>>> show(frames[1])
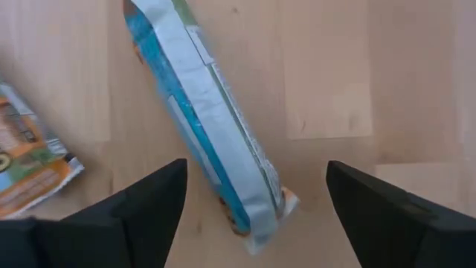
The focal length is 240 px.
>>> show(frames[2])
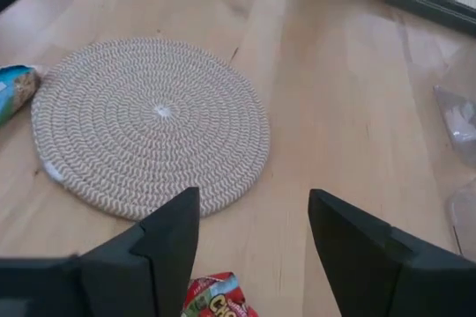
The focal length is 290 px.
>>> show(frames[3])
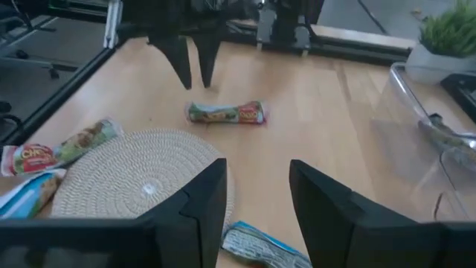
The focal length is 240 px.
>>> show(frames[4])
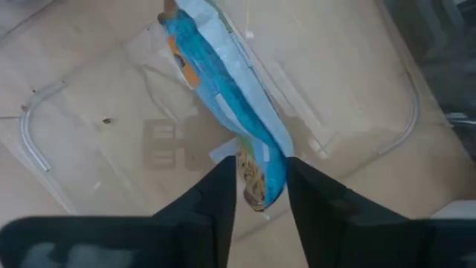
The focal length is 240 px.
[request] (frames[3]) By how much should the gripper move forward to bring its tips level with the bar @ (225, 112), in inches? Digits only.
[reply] 10.3
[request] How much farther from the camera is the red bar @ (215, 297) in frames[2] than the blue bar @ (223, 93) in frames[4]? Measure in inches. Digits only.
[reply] 2.4
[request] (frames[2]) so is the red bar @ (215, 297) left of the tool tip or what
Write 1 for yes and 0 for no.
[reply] 1
